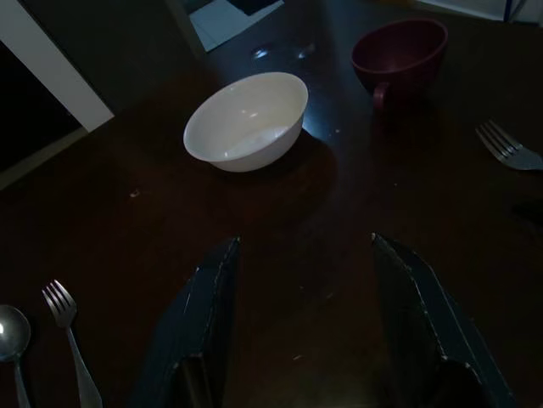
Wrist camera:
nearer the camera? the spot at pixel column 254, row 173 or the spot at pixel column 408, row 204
Pretty sure it's the spot at pixel column 408, row 204.
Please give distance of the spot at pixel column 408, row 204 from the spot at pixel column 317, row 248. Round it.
Roughly 9 cm in a straight line.
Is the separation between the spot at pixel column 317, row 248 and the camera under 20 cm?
No
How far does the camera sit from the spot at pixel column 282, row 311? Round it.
28 cm or so.
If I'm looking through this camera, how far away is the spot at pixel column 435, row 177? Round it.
Maybe 31 cm.
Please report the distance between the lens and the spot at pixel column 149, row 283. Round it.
The spot at pixel column 149, row 283 sits about 34 cm away.
